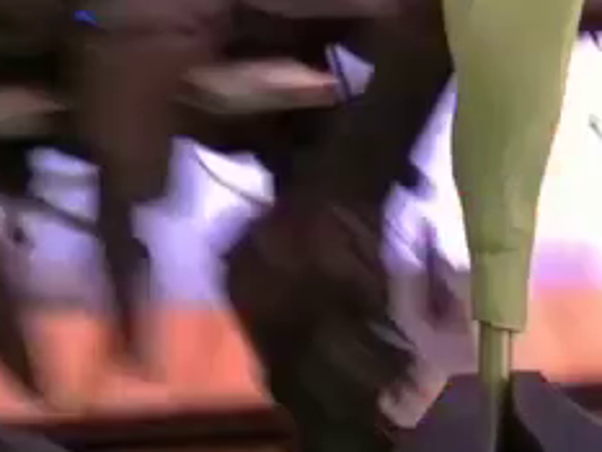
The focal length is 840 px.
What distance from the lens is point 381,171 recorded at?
339 millimetres

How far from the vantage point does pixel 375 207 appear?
0.35 m

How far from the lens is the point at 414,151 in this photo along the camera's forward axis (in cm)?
33.6

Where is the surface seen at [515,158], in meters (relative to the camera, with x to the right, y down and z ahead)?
(0.027, -0.009, 0.104)

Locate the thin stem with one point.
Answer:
(489, 342)

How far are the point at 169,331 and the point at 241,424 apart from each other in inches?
4.64

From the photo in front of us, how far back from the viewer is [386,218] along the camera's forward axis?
0.35 metres

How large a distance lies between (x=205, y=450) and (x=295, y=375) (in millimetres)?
103

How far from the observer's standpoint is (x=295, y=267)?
0.35 meters

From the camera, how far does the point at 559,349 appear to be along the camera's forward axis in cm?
48.5

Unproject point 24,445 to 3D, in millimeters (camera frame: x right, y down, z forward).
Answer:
(-131, 107, 425)

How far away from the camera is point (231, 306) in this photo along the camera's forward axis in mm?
369

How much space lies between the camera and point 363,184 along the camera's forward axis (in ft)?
1.12

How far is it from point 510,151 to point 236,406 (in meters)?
0.39
